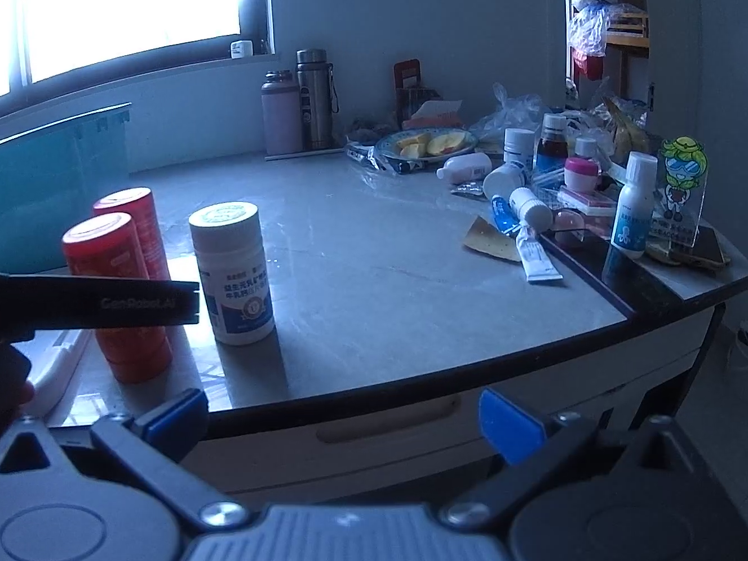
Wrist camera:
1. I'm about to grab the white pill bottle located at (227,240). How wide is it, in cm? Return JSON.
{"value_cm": 4.4}
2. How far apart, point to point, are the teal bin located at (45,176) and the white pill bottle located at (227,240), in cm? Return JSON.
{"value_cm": 29.1}
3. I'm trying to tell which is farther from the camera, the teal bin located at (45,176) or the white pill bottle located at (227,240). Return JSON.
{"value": "teal bin"}
